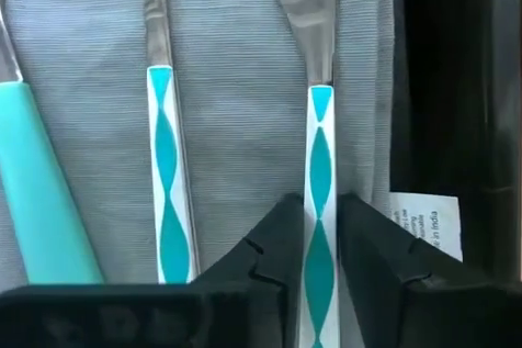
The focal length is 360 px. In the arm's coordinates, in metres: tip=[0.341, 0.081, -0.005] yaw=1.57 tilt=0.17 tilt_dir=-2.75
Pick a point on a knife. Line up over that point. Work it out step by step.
Knife: at (318, 177)
Spot straight below the gripper: (327, 214)
Gap right in the image ≈ -0.003 m
Gap up in the image ≈ 0.012 m
Image right, in the arm's axes = (cos(yaw), sin(yaw)) = (cos(1.57), sin(1.57)) = (0.001, 1.000)
Image up, in the arm's axes = (-sin(yaw), cos(yaw)) = (-1.000, 0.001)
Move = gap right × image right + gap up × image up = -0.003 × (0.001, 1.000) + 0.012 × (-1.000, 0.001) = (-0.012, -0.003) m
New position = tip + move = (0.341, 0.081) + (-0.012, -0.003) = (0.329, 0.078) m
Distance to move = √((-0.012)² + (-0.003)²) = 0.012 m
Lined up already (within 0.02 m)? 0.012 < 0.02, so yes
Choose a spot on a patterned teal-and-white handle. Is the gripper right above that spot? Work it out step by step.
Patterned teal-and-white handle: at (167, 165)
Spot straight below the gripper: (327, 214)
Gap right in the image ≈ -0.049 m
Gap up in the image ≈ 0.015 m
Image right, in the arm's axes = (cos(yaw), sin(yaw)) = (cos(1.57), sin(1.57)) = (0.001, 1.000)
Image up, in the arm's axes = (-sin(yaw), cos(yaw)) = (-1.000, 0.001)
Move = gap right × image right + gap up × image up = -0.049 × (0.001, 1.000) + 0.015 × (-1.000, 0.001) = (-0.015, -0.049) m
New position = tip + move = (0.341, 0.081) + (-0.015, -0.049) = (0.326, 0.032) m
Distance to move = √((-0.015)² + (-0.049)²) = 0.051 m
Lined up (within 0.02 m)? 0.051 ≥ 0.02, so no
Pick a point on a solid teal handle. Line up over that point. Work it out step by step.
Solid teal handle: at (27, 165)
Spot straight below the gripper: (327, 214)
Gap right in the image ≈ -0.091 m
Gap up in the image ≈ 0.015 m
Image right, in the arm's axes = (cos(yaw), sin(yaw)) = (cos(1.57), sin(1.57)) = (0.001, 1.000)
Image up, in the arm's axes = (-sin(yaw), cos(yaw)) = (-1.000, 0.001)
Move = gap right × image right + gap up × image up = -0.091 × (0.001, 1.000) + 0.015 × (-1.000, 0.001) = (-0.015, -0.091) m
New position = tip + move = (0.341, 0.081) + (-0.015, -0.091) = (0.326, -0.010) m
Distance to move = √((-0.015)² + (-0.091)²) = 0.092 m
Lined up already (within 0.02 m)? 0.092 ≥ 0.02, so no
